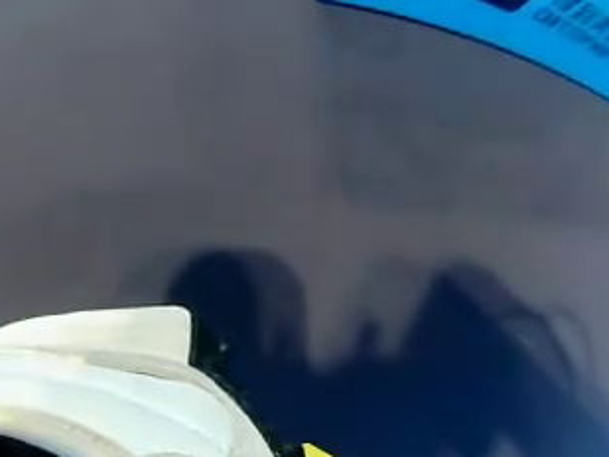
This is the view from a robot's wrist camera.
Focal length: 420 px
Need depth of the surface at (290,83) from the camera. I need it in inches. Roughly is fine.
9 inches
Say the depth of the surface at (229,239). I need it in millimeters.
205 millimeters
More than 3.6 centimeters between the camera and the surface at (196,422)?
yes
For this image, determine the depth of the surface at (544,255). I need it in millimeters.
263 millimeters
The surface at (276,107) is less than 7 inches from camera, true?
no
